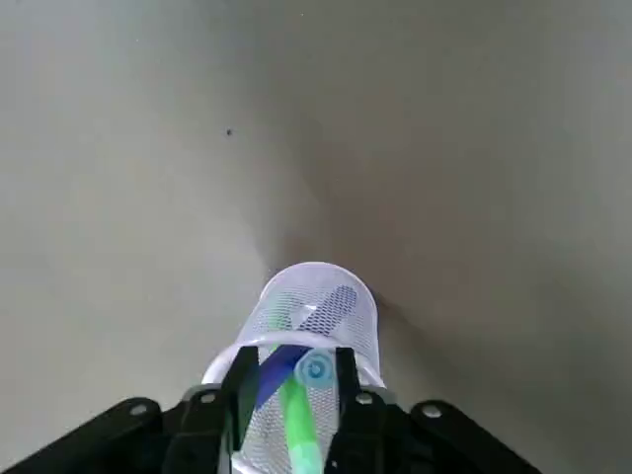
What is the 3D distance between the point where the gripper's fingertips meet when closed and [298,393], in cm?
1.8

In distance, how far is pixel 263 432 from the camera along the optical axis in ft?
0.590

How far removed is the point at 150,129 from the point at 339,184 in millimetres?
120

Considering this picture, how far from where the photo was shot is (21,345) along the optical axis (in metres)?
0.295

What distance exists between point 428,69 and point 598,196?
123 millimetres

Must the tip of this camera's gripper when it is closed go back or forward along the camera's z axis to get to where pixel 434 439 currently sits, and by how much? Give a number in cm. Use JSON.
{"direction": "back", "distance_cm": 6.3}

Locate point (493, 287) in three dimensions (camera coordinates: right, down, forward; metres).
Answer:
(0.112, 0.029, 0.243)

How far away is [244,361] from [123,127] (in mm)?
177

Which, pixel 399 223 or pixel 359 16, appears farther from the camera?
pixel 399 223

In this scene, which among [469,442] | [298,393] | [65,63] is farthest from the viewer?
[65,63]

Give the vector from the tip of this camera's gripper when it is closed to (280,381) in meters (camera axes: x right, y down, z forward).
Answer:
(-0.007, 0.008, 0.005)

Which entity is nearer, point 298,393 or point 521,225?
point 298,393

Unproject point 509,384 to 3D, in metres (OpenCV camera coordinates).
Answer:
(0.133, 0.099, 0.264)

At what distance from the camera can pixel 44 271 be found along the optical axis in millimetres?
272

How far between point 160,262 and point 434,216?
183 millimetres

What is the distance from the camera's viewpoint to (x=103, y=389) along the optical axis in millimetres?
301

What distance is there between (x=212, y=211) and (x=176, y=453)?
7.21 inches

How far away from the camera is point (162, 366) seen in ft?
0.949

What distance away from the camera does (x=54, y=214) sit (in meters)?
0.258

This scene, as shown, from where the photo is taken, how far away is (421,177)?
226 millimetres

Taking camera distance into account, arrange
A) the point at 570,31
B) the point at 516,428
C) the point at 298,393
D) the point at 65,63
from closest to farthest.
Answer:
the point at 298,393, the point at 570,31, the point at 65,63, the point at 516,428

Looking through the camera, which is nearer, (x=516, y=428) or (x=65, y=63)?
(x=65, y=63)

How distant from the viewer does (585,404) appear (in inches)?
10.35

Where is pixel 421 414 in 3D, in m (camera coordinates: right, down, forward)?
(0.027, 0.046, 0.101)

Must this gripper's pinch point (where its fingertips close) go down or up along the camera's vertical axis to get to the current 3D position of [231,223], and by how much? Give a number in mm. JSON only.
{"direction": "up", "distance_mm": 63}

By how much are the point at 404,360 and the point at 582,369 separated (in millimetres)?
118

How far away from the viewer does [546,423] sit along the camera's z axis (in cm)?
27.0
